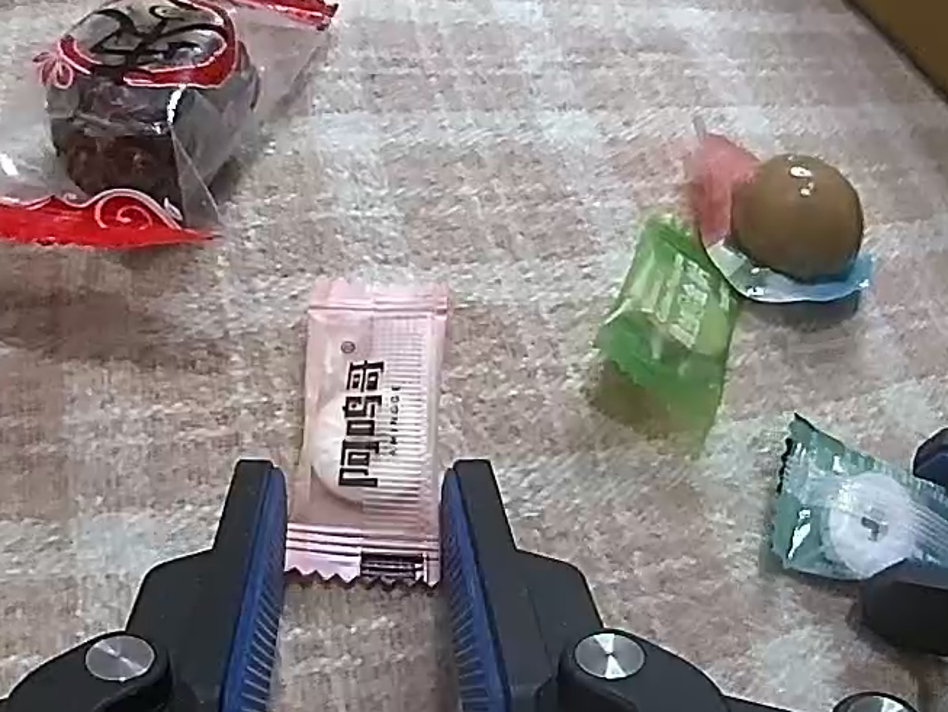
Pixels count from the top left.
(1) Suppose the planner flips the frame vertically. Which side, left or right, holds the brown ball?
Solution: Right.
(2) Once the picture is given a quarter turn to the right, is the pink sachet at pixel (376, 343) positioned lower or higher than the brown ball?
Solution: Higher.
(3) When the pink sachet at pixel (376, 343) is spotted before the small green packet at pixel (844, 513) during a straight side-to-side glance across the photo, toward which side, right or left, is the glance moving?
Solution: Right.
